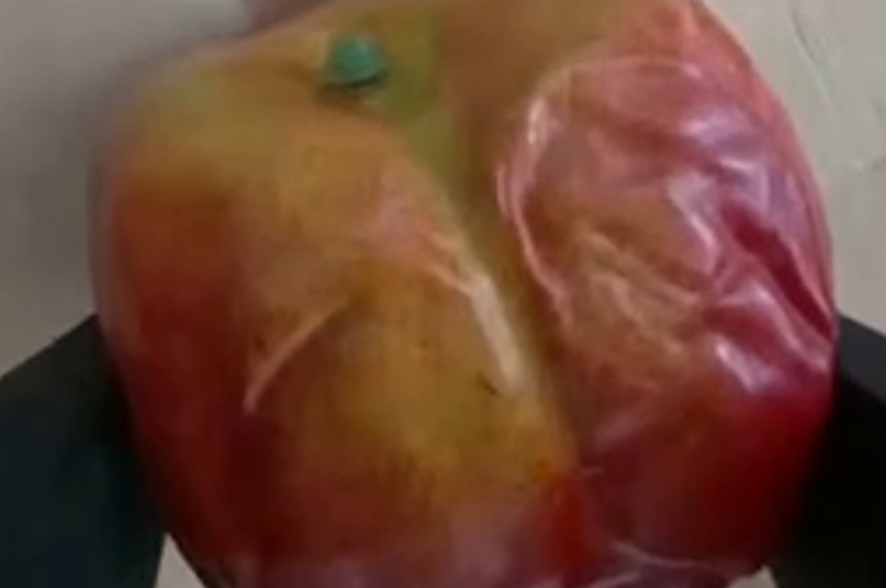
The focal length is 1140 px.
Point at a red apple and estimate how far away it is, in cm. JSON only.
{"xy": [464, 313], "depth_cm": 7.5}
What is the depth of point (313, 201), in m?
0.078
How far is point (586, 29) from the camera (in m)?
0.083
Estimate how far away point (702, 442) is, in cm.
7.7
